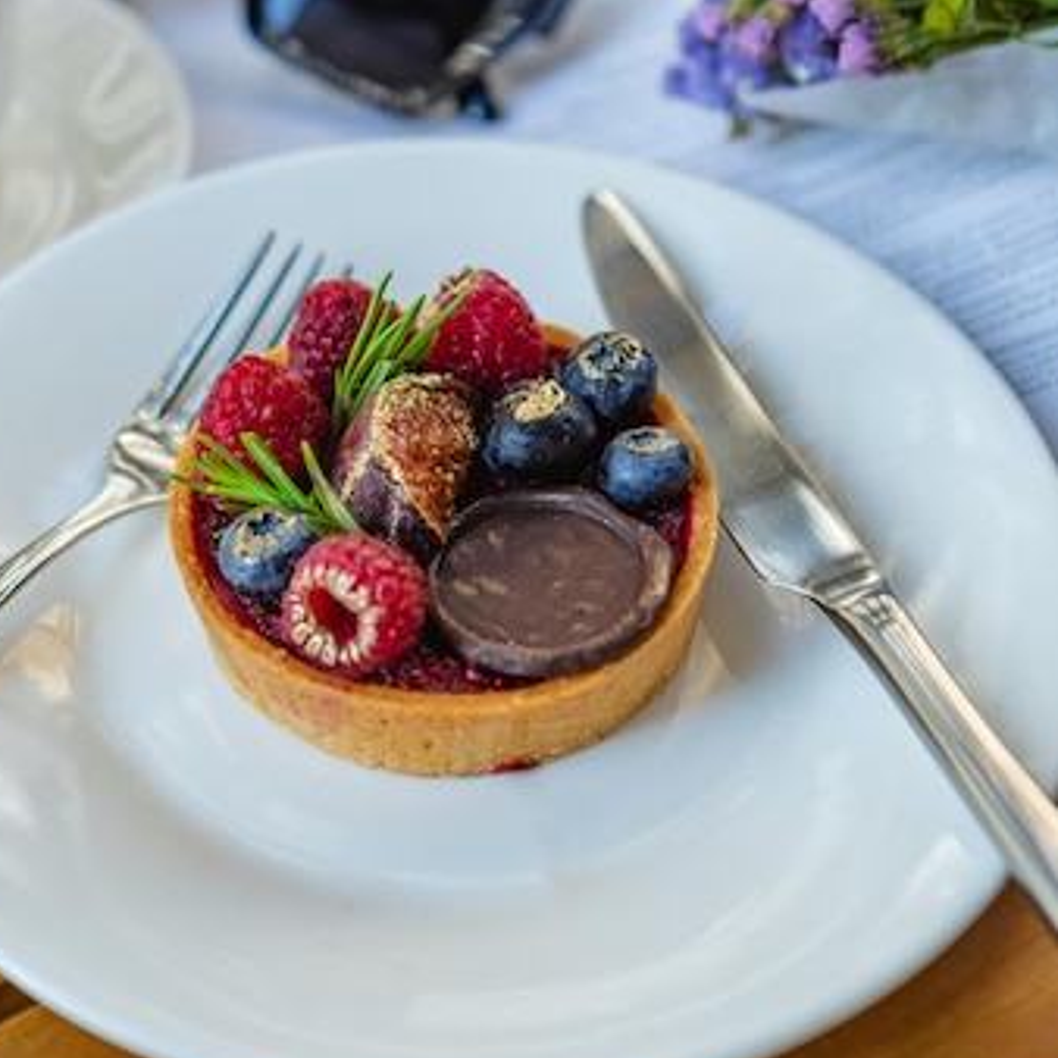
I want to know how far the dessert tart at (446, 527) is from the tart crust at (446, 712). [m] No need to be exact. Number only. 0.04
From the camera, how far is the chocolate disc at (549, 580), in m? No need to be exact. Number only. 0.52
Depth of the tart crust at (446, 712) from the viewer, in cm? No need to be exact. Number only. 51
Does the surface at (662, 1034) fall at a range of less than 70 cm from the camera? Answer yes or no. yes
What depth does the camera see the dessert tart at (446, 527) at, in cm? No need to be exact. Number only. 53
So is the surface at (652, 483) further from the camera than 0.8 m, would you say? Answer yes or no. no
